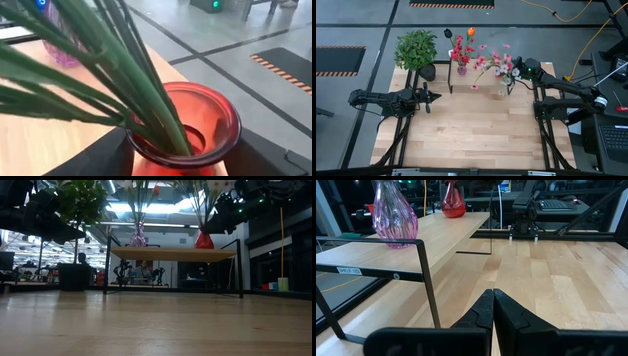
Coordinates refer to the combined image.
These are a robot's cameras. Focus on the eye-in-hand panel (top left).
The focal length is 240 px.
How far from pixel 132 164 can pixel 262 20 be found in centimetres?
373.3

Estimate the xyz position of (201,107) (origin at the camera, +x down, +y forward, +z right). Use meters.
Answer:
(0.009, 0.112, 0.022)

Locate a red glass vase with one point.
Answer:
(183, 165)

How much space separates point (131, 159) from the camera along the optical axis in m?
0.097

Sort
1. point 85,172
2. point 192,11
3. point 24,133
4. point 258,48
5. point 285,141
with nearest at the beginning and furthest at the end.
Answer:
point 85,172 < point 24,133 < point 285,141 < point 258,48 < point 192,11

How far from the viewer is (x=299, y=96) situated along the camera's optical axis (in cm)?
204.9

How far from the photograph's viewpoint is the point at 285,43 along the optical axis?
112.39 inches

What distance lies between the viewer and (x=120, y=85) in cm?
7.6

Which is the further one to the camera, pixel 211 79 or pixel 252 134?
pixel 211 79

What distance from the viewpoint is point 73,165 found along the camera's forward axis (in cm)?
6.5

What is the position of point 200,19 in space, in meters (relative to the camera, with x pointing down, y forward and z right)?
(-0.934, 3.298, 0.608)

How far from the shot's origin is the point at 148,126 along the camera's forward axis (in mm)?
86

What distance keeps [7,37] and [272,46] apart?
2.801m

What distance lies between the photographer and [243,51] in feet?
8.631

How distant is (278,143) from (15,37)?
164.0 cm

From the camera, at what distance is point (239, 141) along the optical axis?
8.7 centimetres

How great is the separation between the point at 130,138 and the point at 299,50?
3153mm

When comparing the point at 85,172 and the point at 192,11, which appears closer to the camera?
the point at 85,172
